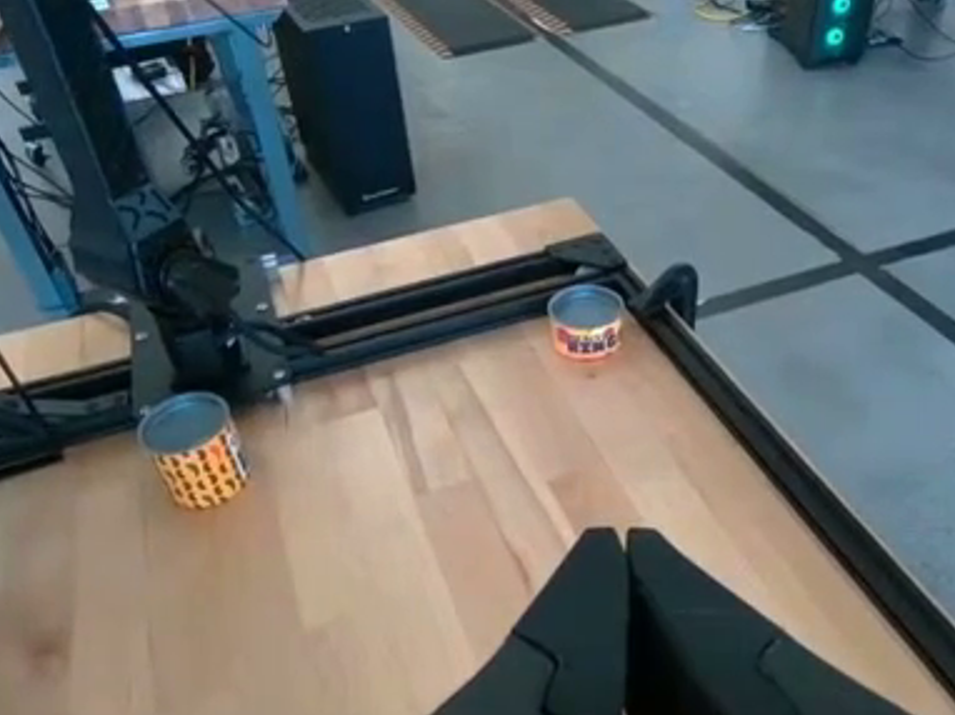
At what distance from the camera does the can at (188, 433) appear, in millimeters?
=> The can at (188, 433) sits about 573 mm away.
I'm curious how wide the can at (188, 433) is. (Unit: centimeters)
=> Just about 5.7 cm.
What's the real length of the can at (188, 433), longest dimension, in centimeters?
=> That's around 8.5 cm.
